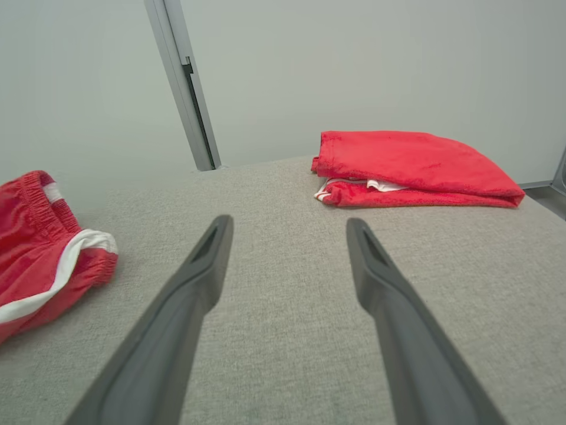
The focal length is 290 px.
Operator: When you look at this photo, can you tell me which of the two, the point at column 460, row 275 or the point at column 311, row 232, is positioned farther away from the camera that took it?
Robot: the point at column 311, row 232
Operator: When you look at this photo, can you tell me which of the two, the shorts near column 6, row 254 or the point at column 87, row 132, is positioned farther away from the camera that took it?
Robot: the point at column 87, row 132
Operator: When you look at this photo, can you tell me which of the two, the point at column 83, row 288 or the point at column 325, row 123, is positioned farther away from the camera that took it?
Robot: the point at column 325, row 123
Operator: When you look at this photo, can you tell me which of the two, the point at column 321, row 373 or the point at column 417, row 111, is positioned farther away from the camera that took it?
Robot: the point at column 417, row 111
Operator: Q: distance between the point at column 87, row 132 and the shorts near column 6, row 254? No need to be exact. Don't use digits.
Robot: twenty inches
